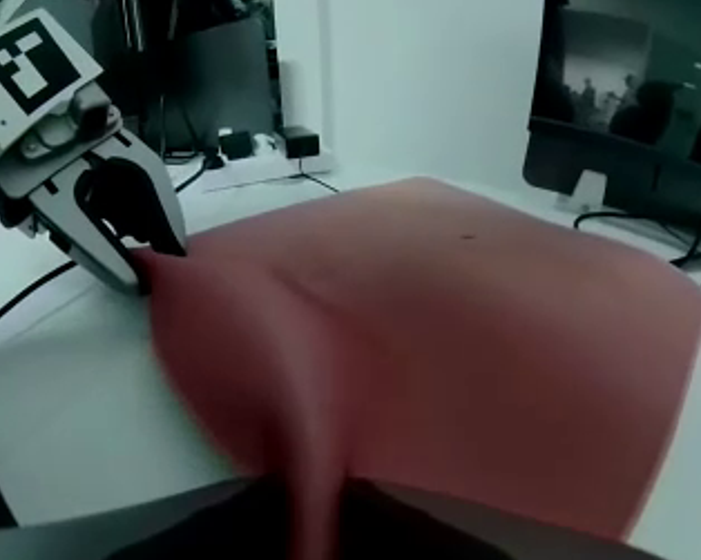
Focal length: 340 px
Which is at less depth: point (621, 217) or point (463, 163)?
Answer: Point (621, 217)
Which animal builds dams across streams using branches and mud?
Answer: The beaver builds dams from branches and mud.
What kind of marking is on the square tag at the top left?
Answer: A black and white blocky pattern
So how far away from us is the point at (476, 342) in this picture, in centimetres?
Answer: ~18.7 centimeters
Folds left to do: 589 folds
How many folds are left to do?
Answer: There are 589 folds left to do.
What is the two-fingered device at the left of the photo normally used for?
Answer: Gripping and holding objects
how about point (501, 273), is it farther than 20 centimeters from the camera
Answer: Yep
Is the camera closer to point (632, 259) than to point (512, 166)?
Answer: Yep
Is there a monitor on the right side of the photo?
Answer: Yes, there is.
